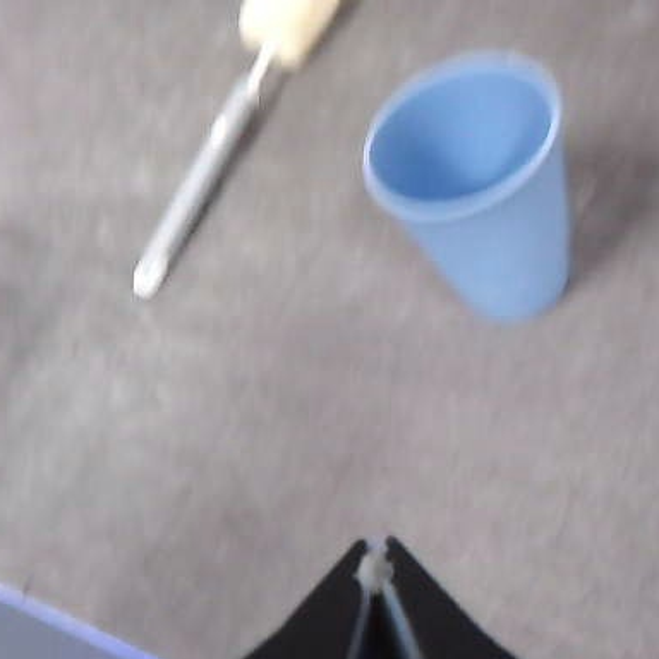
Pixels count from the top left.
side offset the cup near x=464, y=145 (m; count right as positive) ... 0.041
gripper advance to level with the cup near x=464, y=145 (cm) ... 26.5
